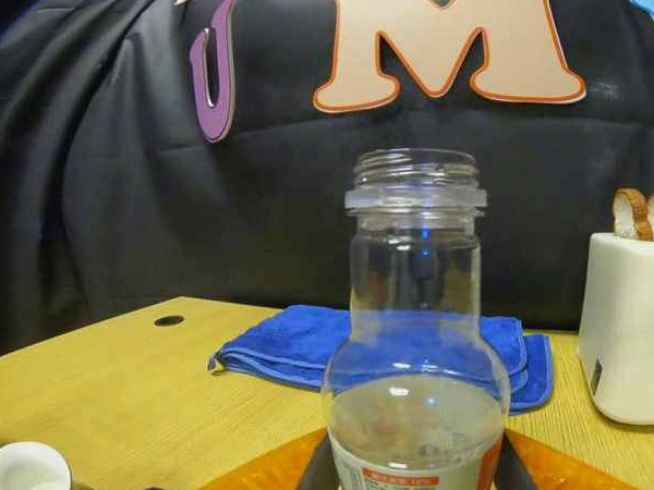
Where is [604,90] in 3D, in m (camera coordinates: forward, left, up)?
(0.285, -0.312, 0.236)

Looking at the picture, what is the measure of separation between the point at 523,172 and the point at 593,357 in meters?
0.256

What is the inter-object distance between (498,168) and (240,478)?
41.9 centimetres

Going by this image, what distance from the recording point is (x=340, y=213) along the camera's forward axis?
0.503 metres

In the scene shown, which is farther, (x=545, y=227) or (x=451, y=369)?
(x=545, y=227)

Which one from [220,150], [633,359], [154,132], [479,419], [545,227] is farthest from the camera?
[154,132]

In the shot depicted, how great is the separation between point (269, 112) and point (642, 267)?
559mm

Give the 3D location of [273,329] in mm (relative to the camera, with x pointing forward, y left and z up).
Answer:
(428, 72, -118)

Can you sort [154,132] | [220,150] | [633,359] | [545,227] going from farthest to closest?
[154,132]
[220,150]
[545,227]
[633,359]

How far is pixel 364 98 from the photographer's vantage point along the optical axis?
1.462 ft

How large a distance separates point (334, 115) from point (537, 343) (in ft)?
1.429

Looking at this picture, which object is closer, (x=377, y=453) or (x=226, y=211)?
(x=377, y=453)

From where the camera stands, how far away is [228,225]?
2.056ft

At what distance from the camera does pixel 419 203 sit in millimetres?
84

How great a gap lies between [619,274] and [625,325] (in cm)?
4.3

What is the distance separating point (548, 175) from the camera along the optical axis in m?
0.344

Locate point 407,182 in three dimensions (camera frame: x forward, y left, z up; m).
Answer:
(0.086, -0.020, 0.018)

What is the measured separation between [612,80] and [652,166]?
13.7 cm

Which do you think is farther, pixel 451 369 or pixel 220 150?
pixel 220 150

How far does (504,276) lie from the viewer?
39.5cm

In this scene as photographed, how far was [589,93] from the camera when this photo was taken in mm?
297

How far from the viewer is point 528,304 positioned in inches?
15.15

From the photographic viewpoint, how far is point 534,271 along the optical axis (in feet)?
1.223
